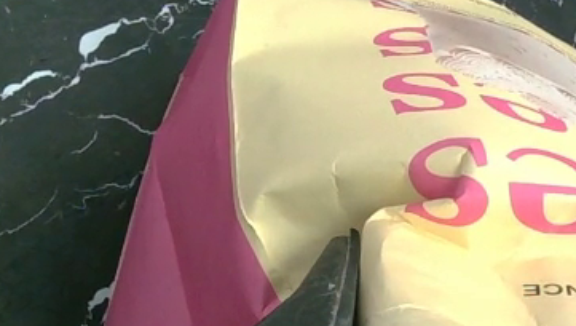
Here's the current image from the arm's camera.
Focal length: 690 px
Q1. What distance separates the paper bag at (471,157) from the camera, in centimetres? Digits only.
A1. 14.9

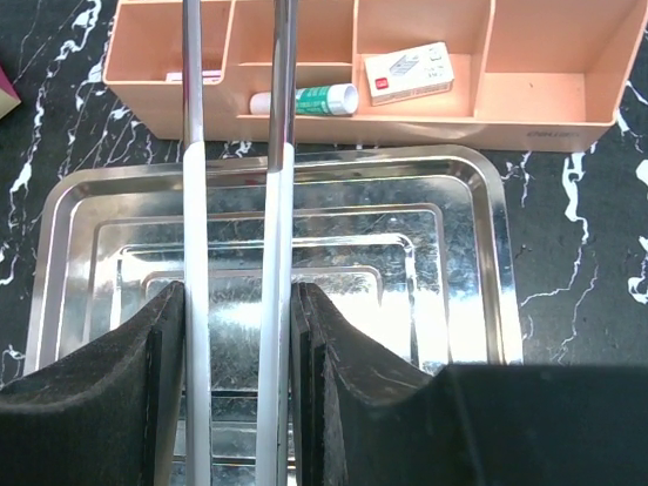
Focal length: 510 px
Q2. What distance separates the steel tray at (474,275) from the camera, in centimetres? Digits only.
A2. 35.8

